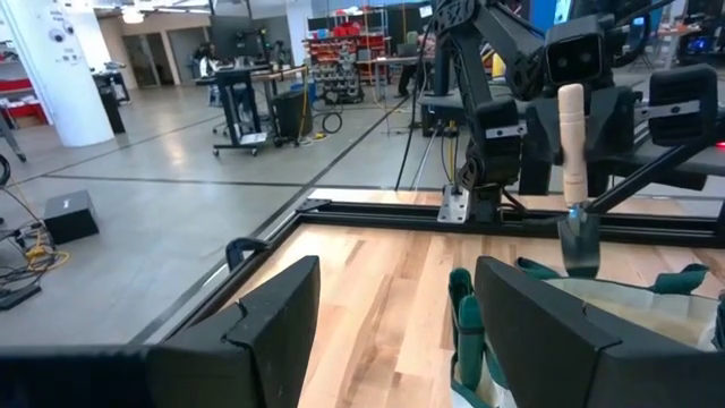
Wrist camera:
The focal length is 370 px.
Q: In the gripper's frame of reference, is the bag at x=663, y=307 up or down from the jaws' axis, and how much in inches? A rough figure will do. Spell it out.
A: Five inches down
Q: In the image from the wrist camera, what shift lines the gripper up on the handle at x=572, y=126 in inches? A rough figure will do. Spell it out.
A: Six inches to the right, one inch up
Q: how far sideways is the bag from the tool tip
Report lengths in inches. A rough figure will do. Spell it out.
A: Nine inches to the right
